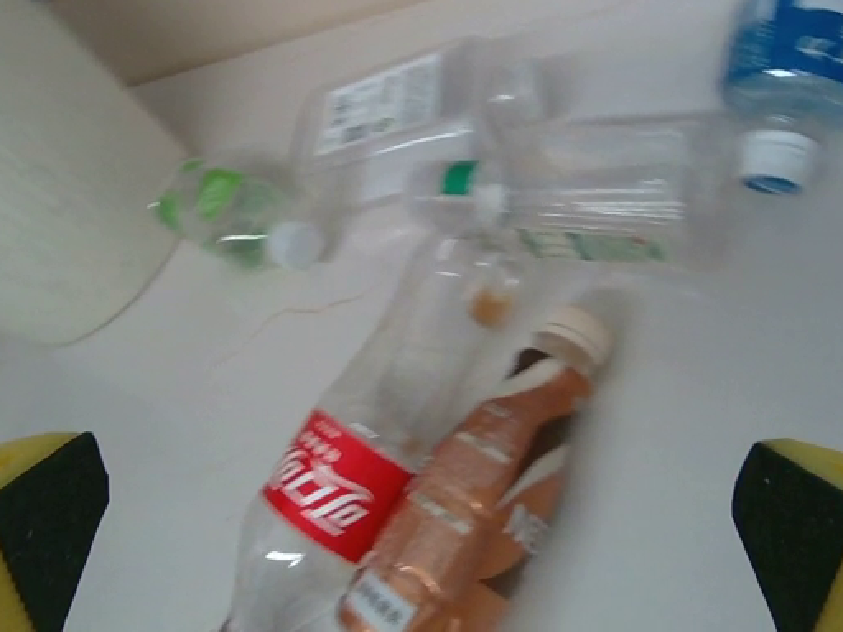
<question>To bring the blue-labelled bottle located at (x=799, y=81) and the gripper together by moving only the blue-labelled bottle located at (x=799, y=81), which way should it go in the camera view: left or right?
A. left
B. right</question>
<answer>A</answer>
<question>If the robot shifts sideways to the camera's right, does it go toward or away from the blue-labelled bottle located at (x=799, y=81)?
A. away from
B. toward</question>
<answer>B</answer>
